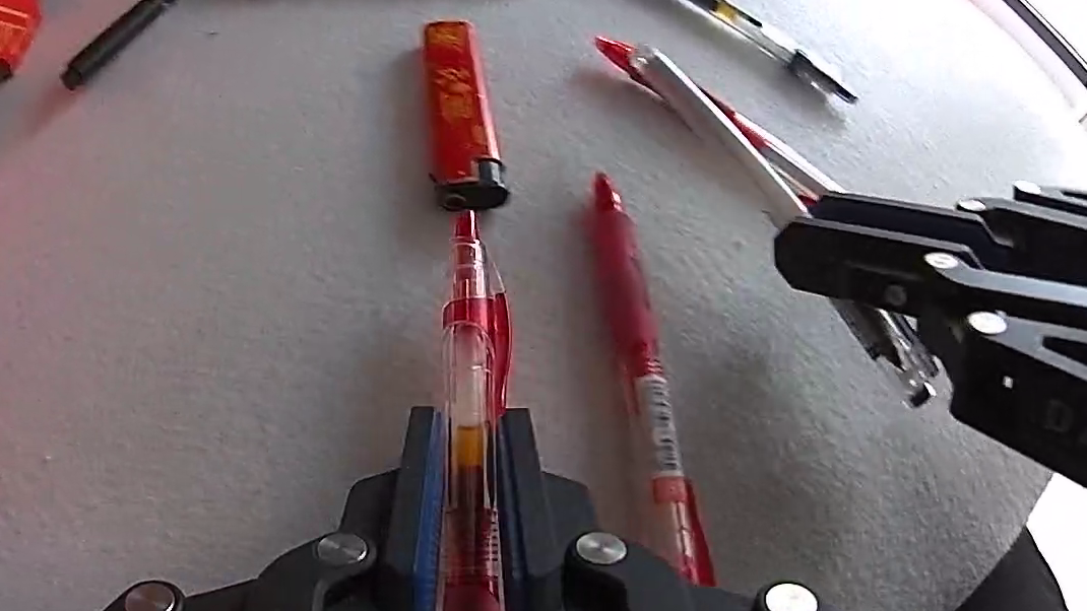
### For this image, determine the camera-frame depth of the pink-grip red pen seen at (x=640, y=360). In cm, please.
14.2 centimeters.

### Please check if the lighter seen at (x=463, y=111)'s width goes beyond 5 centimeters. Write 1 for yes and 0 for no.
0

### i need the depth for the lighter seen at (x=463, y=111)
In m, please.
0.177 meters.

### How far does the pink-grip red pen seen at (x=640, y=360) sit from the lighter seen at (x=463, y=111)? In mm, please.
87 millimeters.

